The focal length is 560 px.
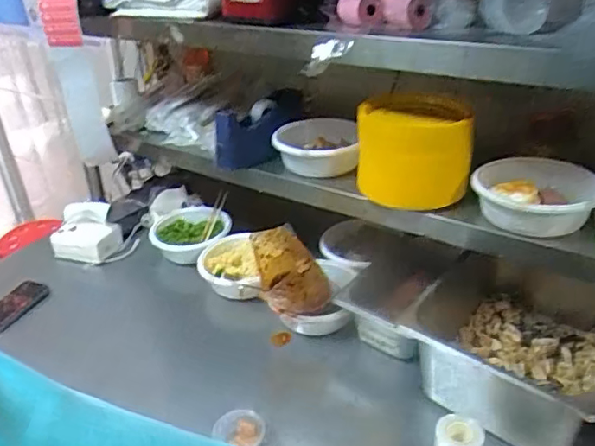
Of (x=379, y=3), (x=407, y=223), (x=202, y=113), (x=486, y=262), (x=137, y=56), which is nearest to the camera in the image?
(x=379, y=3)

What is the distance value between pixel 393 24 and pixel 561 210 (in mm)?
337

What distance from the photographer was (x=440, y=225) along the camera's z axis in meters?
0.850

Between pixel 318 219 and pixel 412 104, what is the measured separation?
34.0 centimetres

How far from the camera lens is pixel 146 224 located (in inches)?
51.35

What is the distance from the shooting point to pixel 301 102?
1.182 metres

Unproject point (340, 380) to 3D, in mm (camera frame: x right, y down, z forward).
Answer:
(77, 284, 1003)

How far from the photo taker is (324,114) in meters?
1.149

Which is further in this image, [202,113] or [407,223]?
[202,113]

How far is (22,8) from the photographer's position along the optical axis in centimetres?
188.3

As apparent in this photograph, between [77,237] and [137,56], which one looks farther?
[137,56]

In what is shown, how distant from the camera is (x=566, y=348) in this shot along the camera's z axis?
0.897 m

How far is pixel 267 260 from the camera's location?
0.998 metres

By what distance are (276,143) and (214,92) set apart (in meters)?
0.536

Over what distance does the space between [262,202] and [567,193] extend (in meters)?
0.614

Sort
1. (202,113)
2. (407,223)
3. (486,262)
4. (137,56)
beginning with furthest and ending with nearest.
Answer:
(137,56) > (202,113) > (486,262) > (407,223)

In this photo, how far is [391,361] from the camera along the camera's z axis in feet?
3.017

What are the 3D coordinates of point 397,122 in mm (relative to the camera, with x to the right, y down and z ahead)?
(149, -150, 835)

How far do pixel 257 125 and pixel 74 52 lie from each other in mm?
404

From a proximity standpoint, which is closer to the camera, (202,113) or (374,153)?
(374,153)

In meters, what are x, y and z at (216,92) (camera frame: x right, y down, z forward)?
(-0.210, -0.340, 1.444)

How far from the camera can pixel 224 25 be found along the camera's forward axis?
0.919 meters

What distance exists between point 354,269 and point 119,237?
0.552 m
